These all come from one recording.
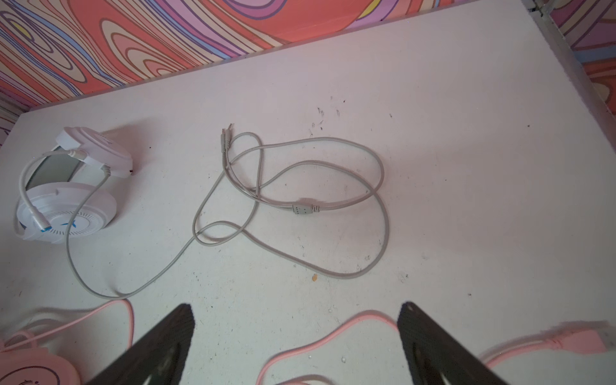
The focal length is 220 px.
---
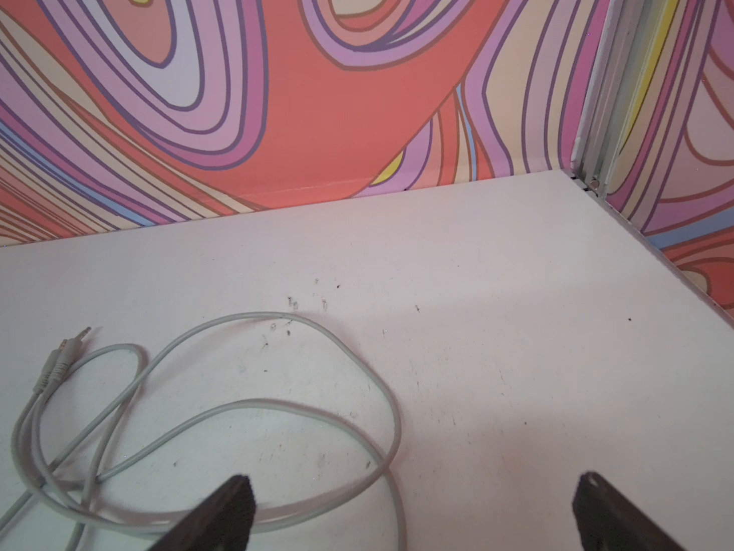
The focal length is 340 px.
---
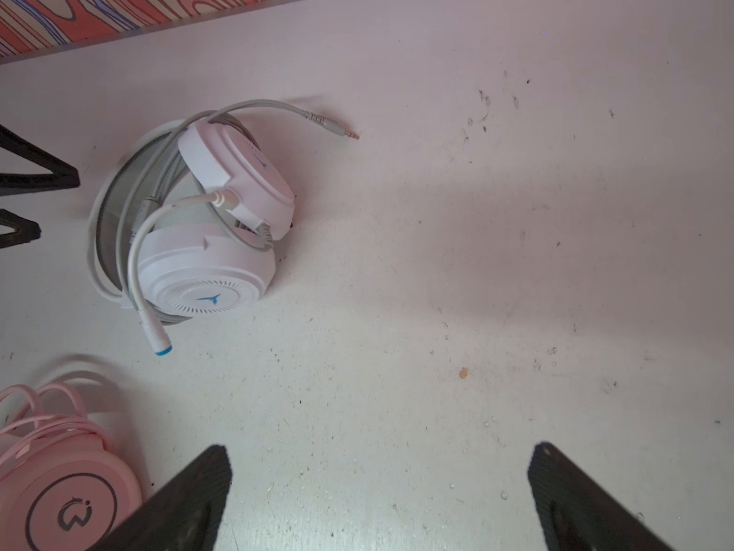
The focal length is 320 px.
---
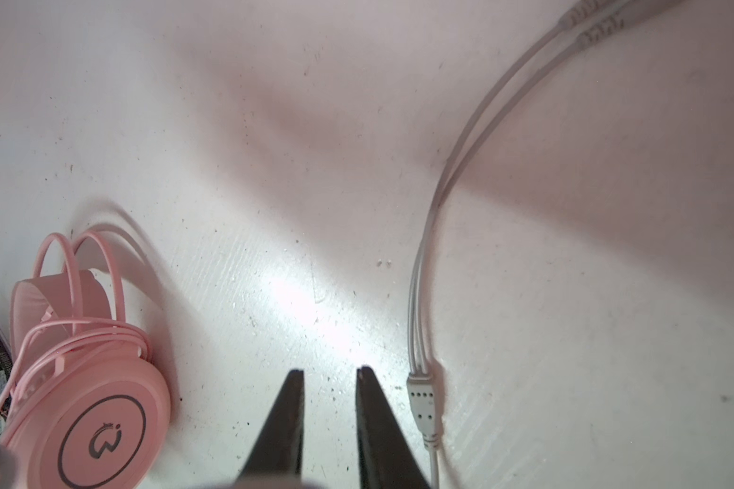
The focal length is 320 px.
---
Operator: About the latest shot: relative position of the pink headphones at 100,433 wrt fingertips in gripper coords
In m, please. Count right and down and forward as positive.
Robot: [-0.156, 0.143, 0.069]
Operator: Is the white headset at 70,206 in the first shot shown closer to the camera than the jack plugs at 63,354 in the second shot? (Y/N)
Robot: N
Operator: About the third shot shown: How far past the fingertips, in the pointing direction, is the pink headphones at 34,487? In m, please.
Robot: 0.075
